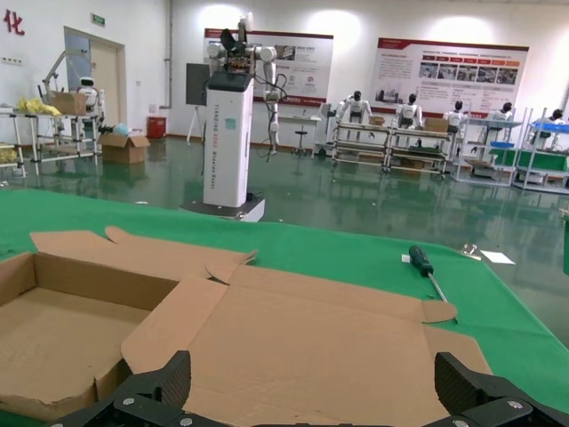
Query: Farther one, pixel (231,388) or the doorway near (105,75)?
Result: the doorway near (105,75)
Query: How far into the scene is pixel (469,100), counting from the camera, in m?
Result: around 6.203 m
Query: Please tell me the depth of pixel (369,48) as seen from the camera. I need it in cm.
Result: around 629.9 cm
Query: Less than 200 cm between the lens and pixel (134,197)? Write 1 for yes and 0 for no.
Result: 0
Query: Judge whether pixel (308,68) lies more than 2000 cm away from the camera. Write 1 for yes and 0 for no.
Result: 0
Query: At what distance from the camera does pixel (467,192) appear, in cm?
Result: around 512.5 cm
